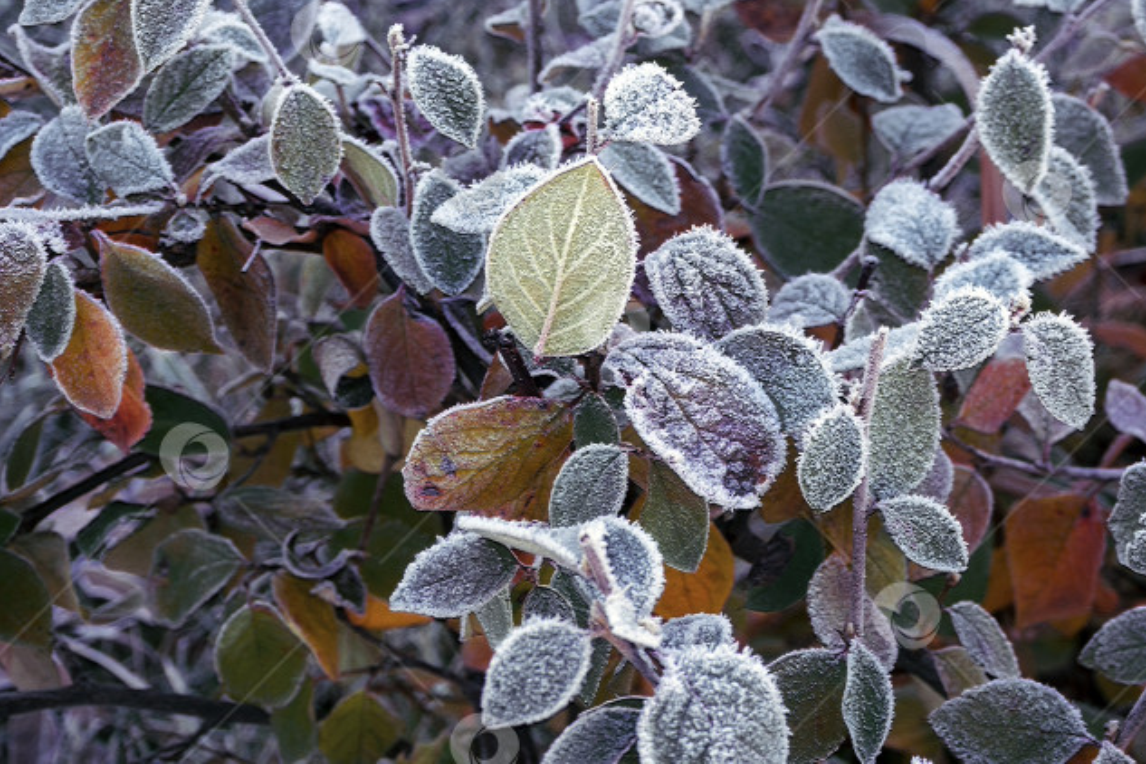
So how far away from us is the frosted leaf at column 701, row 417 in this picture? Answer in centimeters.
Looks like 46.5 cm.
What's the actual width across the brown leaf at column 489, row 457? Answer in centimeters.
My estimate is 2.7 cm.
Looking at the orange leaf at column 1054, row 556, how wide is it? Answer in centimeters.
2.8 cm wide.
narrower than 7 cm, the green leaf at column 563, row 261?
Yes
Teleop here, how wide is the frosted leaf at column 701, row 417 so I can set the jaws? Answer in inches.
I'd say 1.1 in.
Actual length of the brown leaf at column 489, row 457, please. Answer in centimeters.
Estimated 4.0 cm.
